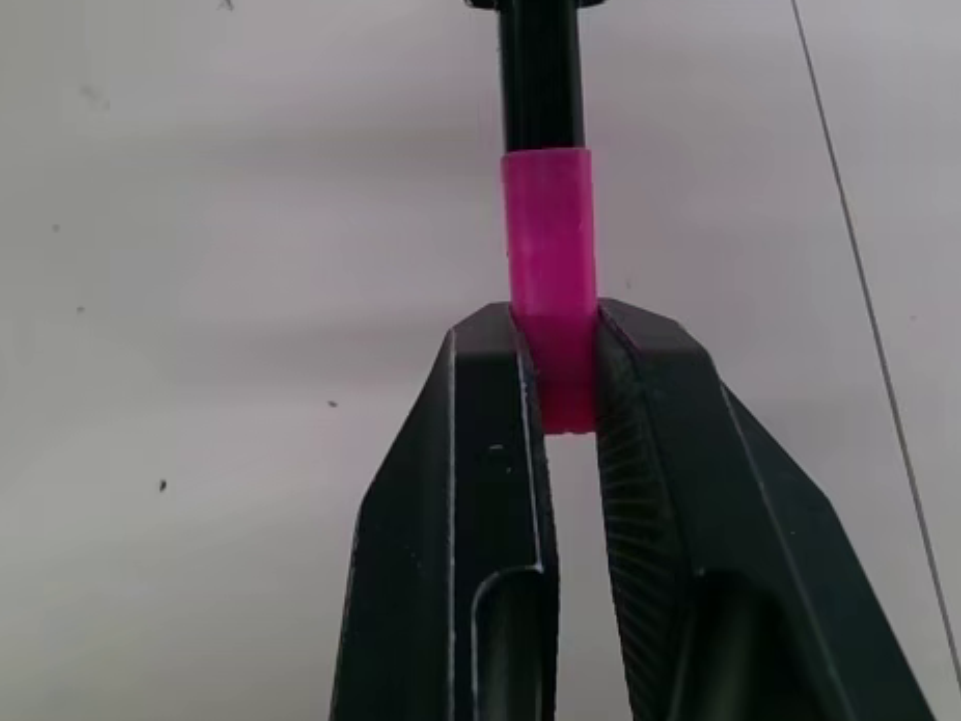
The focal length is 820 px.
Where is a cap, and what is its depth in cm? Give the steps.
Pixel: (548, 283)
Opposite edges: (545, 150), (562, 430)
Apparent size = sqrt((562 - 545)^2 + (430 - 150)^2) = 281 px
Physical size ≈ 3.2 cm
Distance from the camera = focal length * physical size / apparent size = 820 * 3.2 / 281 = 9.3 cm
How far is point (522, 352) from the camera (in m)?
0.08
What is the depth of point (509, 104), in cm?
9.7
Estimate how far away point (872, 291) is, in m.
0.23
